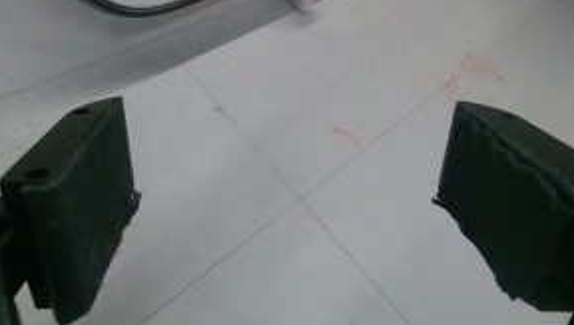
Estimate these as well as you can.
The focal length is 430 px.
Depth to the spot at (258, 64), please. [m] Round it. About 0.20 m from the camera.
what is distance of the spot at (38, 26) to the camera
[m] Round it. It's about 0.17 m away.
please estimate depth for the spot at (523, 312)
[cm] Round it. It's roughly 18 cm from the lens.
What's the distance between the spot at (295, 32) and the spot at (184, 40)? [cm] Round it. About 6 cm, straight-line.
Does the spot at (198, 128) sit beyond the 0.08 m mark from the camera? Yes
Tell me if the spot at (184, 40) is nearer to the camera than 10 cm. No
